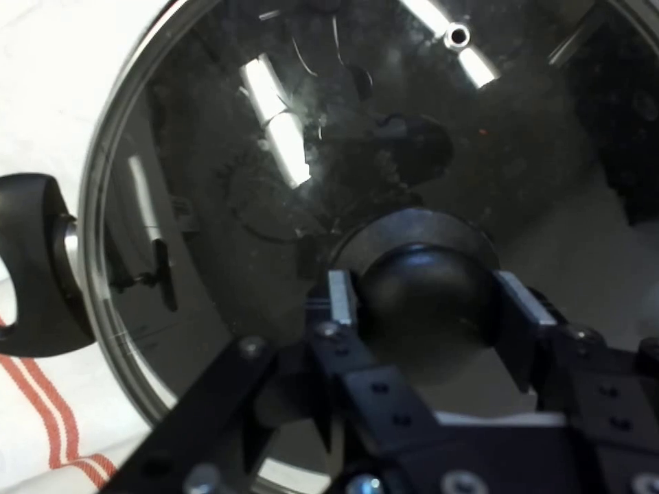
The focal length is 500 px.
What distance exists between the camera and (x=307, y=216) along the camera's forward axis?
200 millimetres

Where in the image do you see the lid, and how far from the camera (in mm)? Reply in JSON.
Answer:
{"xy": [538, 171], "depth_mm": 193}

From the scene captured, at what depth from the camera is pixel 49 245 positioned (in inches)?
8.24

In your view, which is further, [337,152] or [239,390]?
[337,152]

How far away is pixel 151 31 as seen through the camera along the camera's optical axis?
0.18 metres

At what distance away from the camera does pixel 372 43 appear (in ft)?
0.60

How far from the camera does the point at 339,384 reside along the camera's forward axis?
4.02 inches

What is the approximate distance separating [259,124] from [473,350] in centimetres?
11.2

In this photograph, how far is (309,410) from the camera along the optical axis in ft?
0.39

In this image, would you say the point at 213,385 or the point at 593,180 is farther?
the point at 593,180

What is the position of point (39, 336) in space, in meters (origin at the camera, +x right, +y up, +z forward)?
(-0.131, -0.040, 0.226)

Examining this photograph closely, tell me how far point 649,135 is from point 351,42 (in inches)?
4.57

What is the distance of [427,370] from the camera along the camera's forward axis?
0.511ft

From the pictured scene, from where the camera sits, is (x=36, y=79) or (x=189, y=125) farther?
(x=36, y=79)

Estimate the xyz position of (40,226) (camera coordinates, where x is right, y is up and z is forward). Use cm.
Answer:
(-11.8, 0.9, 20.4)

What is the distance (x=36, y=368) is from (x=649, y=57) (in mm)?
403

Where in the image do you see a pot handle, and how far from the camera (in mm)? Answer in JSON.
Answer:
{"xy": [16, 268], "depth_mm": 211}

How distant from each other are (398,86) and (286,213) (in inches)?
2.52

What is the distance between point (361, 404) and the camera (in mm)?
93
